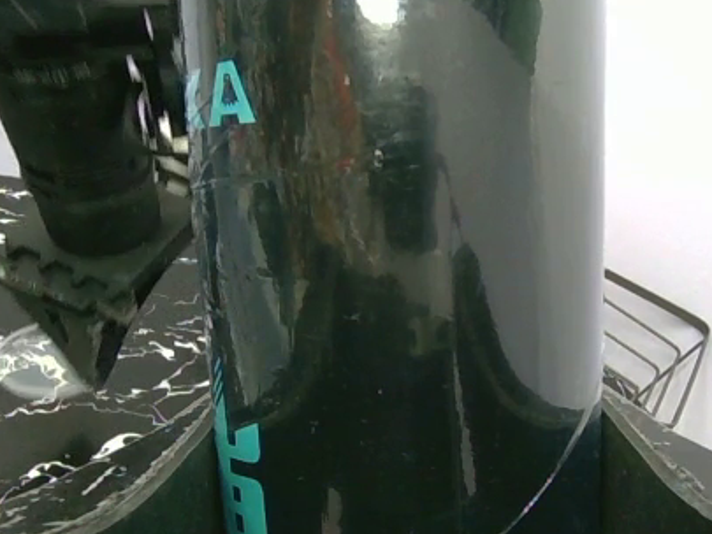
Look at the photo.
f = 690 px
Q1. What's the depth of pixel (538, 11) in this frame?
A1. Around 89 millimetres.

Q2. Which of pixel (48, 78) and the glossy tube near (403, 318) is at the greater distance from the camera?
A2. It would be pixel (48, 78).

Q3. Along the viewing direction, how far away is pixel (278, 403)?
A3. The depth is 95 millimetres.

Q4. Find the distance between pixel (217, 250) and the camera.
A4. Its depth is about 101 millimetres.

